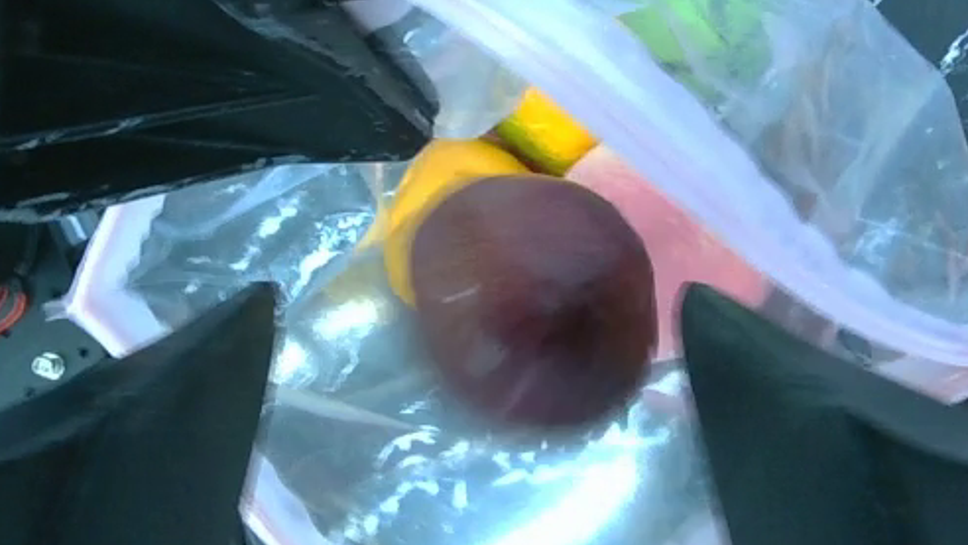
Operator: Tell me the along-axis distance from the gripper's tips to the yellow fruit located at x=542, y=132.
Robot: 123 millimeters.
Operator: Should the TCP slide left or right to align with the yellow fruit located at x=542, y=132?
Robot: Right.
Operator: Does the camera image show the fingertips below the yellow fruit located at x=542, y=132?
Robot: Yes.
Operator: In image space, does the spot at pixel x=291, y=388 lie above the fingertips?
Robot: No.
